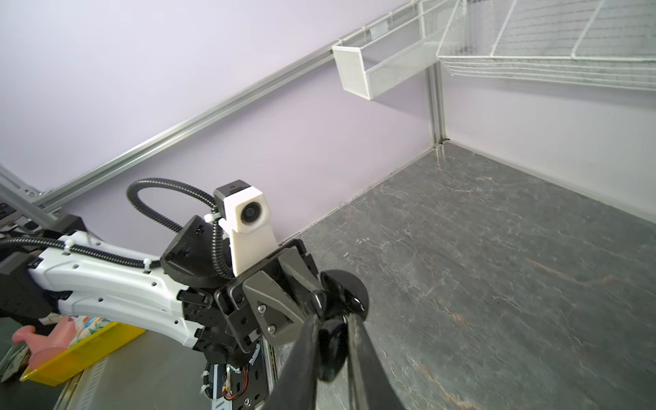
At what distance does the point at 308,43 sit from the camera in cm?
55.7

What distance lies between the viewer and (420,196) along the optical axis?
639mm

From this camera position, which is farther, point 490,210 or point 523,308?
point 490,210

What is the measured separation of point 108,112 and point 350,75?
52.5 cm

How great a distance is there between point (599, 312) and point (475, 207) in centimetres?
25.5

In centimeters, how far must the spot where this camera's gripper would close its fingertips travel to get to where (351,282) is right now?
7.3

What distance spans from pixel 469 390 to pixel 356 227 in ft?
1.265

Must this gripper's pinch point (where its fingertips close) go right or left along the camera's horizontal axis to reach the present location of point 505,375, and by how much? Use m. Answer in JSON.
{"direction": "right", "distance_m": 0.249}

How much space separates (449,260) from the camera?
0.478m

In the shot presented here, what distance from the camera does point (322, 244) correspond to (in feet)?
2.120

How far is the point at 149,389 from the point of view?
0.520 m

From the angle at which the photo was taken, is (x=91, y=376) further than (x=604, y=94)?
Yes

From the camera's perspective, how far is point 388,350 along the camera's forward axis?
404mm

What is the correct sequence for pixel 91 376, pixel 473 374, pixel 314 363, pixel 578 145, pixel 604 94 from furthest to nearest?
pixel 91 376, pixel 578 145, pixel 604 94, pixel 473 374, pixel 314 363

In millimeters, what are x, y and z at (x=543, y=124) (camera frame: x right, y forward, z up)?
(469, 509, 150)

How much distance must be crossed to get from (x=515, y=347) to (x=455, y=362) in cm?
8.9

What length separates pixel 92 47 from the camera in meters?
0.434

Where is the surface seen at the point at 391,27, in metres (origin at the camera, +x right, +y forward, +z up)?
(0.152, 0.591, 0.407)

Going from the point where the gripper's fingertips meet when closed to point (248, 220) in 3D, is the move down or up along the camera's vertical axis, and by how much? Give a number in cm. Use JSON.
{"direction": "up", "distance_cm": 3.0}

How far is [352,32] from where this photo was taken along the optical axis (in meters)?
0.577

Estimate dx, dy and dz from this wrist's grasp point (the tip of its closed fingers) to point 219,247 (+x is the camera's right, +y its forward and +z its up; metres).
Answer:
(-0.114, 0.142, 0.002)

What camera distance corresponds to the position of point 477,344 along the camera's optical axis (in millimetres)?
365

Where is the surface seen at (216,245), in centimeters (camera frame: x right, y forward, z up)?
(-11.7, 23.5, -4.6)

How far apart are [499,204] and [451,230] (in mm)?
123

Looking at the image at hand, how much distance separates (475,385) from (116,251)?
0.543 metres

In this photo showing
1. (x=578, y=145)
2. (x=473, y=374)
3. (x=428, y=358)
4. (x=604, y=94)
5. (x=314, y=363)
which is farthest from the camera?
(x=578, y=145)

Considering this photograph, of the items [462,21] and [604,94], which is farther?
[462,21]
